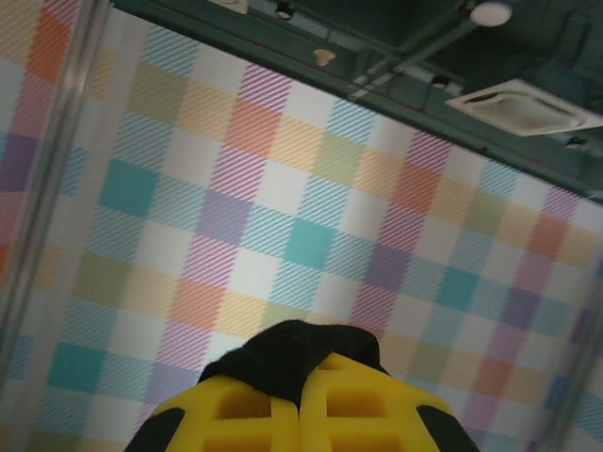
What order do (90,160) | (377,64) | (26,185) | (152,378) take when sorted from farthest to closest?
(377,64) > (152,378) > (90,160) > (26,185)

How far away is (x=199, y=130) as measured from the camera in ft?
2.17

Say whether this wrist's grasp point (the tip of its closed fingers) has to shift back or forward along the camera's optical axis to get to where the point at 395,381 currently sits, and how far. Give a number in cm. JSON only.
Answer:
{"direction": "back", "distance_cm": 2.1}

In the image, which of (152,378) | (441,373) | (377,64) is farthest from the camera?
(377,64)

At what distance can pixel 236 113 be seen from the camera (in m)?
0.67

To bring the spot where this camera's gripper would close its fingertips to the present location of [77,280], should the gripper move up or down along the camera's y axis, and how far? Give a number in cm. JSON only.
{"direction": "down", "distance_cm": 6.0}

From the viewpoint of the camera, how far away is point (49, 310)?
0.66 meters

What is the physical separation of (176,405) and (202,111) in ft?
2.15

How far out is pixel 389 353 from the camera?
79.7cm

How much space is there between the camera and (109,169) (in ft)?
2.11

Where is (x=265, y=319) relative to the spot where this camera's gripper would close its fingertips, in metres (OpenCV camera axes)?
(-0.062, 0.148, 0.642)

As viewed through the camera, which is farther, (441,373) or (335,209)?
(441,373)

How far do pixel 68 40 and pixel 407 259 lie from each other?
2.342ft

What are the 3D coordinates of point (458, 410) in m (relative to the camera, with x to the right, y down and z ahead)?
(0.376, 0.424, 0.850)

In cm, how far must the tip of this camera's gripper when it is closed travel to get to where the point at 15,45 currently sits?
56.7

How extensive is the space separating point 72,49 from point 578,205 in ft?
3.45

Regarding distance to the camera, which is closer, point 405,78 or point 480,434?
point 480,434

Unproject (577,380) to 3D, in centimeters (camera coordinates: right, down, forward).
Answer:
(66.8, 36.6, 87.2)

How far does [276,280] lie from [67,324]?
38.9cm

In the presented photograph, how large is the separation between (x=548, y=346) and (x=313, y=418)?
3.417ft

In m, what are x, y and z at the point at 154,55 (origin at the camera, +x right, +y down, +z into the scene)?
(-0.242, -0.296, 0.630)

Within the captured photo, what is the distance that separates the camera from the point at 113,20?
61.0 cm

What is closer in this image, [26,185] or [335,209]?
[26,185]

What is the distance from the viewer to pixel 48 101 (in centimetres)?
56.3

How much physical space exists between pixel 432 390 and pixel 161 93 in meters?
0.83

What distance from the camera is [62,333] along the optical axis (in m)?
0.67

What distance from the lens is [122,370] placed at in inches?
27.41
